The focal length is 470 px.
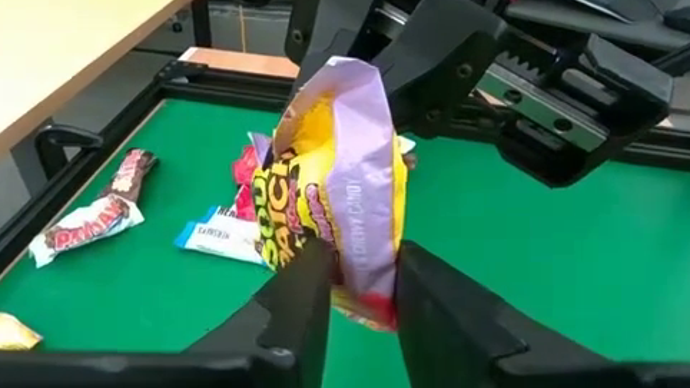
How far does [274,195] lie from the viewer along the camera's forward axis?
0.121 m

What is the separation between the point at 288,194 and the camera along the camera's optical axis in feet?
0.381

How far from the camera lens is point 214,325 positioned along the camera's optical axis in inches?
14.21

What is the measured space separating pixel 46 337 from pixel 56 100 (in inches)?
15.18

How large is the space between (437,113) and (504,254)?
1.021 ft

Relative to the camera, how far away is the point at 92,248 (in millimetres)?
406

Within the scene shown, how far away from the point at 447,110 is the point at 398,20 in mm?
38

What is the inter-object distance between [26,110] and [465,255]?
550mm

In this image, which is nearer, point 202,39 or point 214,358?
point 214,358

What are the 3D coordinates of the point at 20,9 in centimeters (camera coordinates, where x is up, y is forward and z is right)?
(34.8, 80.5, -61.0)

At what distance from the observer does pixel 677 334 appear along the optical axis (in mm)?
401

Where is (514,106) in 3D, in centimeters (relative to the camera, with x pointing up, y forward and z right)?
(3.2, 17.4, 6.1)

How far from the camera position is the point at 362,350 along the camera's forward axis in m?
0.359

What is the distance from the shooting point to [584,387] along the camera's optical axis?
4.0 cm

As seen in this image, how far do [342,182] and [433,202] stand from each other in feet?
1.337

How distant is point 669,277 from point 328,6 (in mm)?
446

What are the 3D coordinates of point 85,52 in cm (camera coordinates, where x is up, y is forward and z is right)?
(22.3, 68.6, -40.9)

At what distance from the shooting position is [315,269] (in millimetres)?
86

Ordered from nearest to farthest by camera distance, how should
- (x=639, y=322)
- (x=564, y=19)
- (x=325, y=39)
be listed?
(x=325, y=39), (x=639, y=322), (x=564, y=19)

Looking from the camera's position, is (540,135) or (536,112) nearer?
(536,112)

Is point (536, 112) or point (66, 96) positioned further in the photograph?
point (66, 96)

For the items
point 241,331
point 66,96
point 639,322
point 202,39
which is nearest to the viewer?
point 241,331

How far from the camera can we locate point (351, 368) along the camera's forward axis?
1.137 feet
